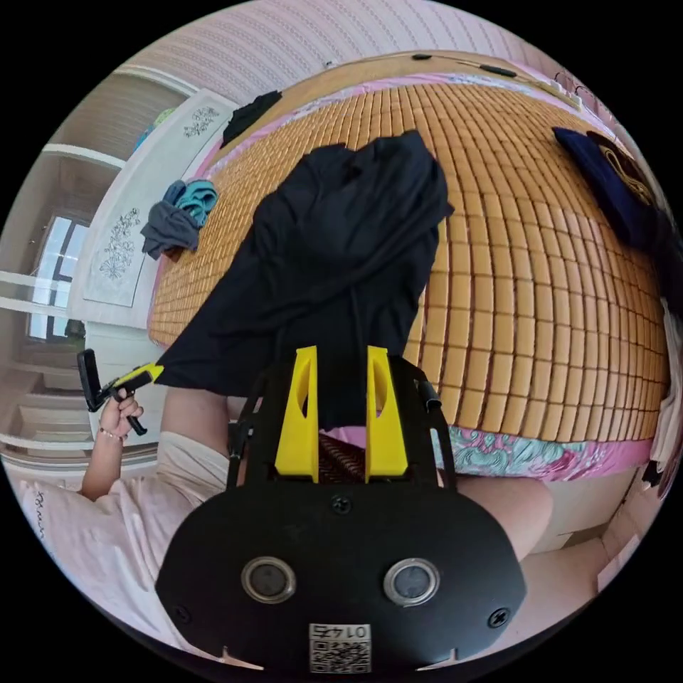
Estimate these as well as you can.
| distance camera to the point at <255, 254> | 30.9 cm |
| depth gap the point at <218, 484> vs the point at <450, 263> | 9.7 cm |
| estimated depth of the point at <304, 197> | 26.8 cm |
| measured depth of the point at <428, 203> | 17.3 cm |
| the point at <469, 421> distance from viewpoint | 17.0 cm |
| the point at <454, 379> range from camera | 18.1 cm |
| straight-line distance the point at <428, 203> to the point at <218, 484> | 54.4 cm |
